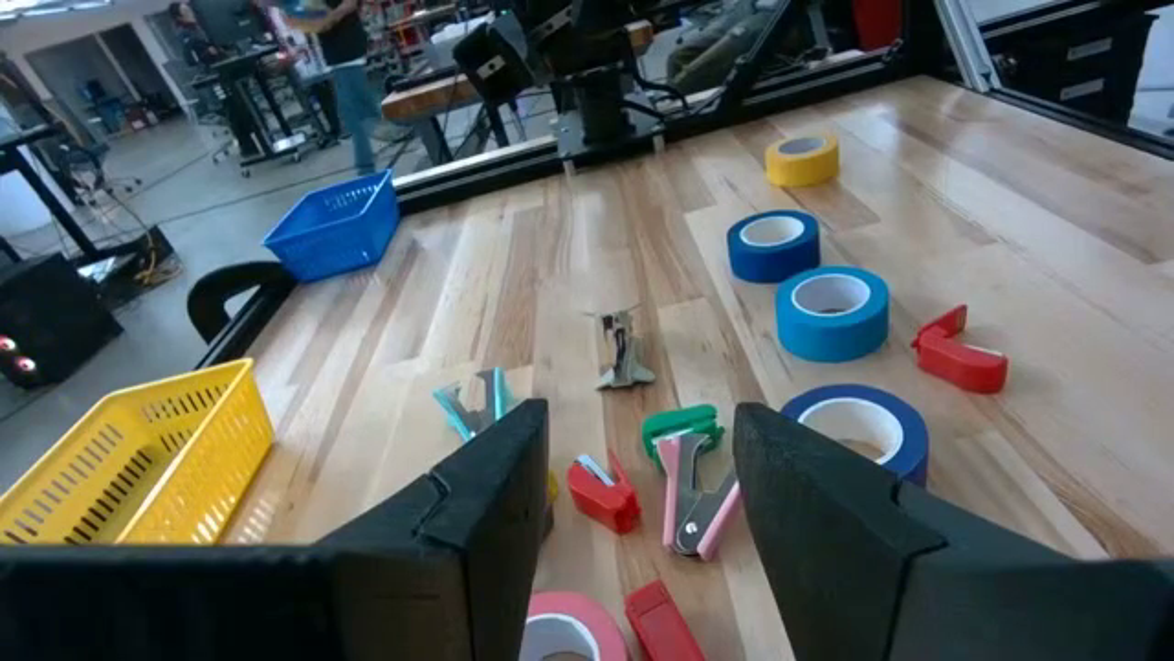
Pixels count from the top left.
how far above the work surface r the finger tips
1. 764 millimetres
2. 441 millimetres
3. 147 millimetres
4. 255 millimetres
3

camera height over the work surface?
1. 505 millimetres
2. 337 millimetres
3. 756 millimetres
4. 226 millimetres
4

